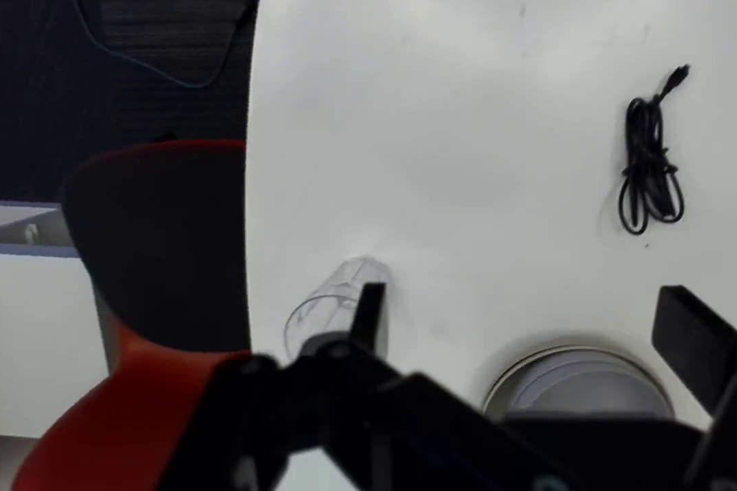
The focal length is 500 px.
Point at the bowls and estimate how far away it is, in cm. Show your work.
Pixel: (594, 385)
Opposite edges: (496, 381), (659, 383)
Span in pixels = √((659 − 496)² + (383 − 381)²) = 163 px
Real span ≈ 18.2 cm
Distance = focal length × real span / span in pixels = 500 × 18.2 / 163 = 55.8 cm
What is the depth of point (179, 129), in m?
1.452
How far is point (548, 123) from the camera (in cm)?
53.0
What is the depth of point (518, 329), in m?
0.597
